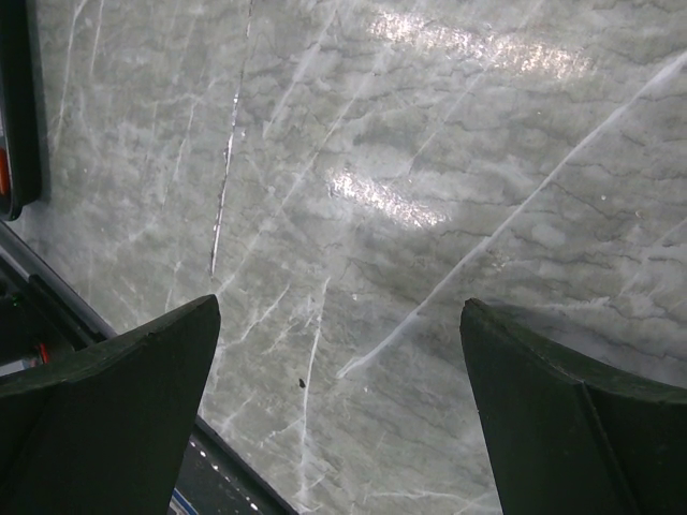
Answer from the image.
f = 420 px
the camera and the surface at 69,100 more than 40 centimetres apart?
No.
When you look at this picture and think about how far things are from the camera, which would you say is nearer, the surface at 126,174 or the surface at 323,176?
The surface at 323,176.
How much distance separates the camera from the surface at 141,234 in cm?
27.9 centimetres.
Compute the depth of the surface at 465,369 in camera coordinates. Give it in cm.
16.2 centimetres.
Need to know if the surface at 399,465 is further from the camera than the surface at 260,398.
No.
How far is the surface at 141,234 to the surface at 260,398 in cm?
13.5 centimetres.
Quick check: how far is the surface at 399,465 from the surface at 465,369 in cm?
6.3 centimetres.
